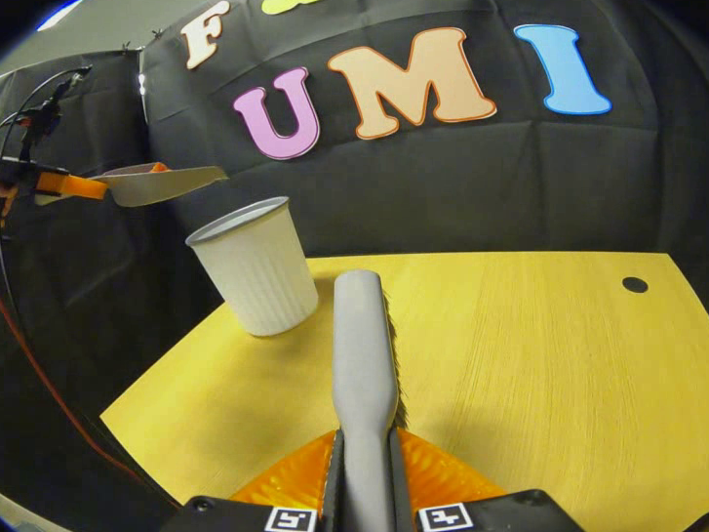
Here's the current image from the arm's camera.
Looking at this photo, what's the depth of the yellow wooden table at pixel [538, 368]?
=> Around 403 mm.
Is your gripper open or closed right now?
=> Closed on a grey handle
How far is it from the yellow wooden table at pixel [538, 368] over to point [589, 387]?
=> Around 94 mm.
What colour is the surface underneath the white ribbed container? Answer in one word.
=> Yellow
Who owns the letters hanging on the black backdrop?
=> Can't tell from the photo
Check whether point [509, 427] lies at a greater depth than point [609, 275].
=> No.
